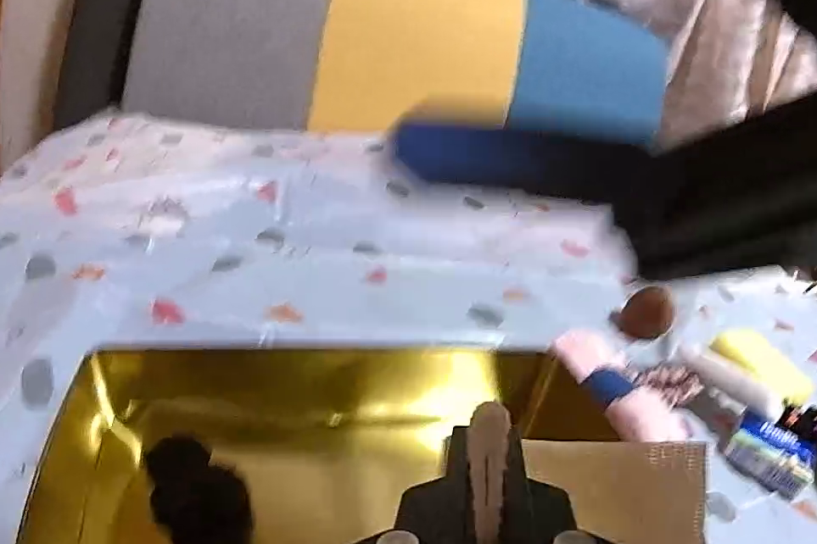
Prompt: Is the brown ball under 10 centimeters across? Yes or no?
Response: yes

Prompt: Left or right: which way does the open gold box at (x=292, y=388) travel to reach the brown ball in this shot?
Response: right

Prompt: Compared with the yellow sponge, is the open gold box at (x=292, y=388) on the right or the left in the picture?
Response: left

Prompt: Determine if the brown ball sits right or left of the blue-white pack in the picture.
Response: left

